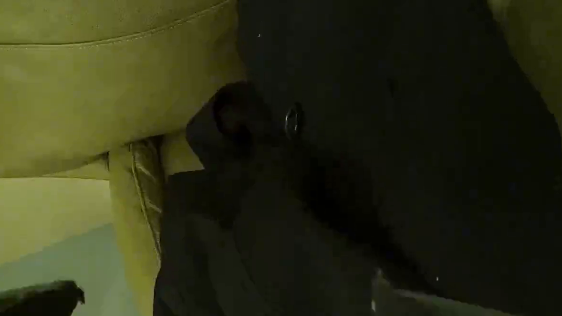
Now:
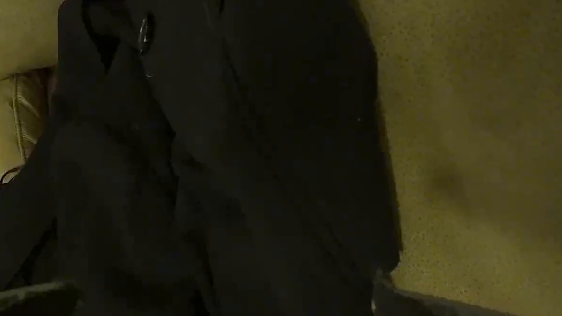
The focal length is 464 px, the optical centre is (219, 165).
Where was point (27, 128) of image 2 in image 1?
[150, 196]
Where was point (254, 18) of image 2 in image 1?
[452, 145]
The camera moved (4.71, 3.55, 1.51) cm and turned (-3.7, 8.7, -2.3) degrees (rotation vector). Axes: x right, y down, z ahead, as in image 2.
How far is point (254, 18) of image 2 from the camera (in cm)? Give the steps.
In image 1: (452, 145)
Lens distortion: too large to triangulate
Depth by eye ≈ 15.9 cm
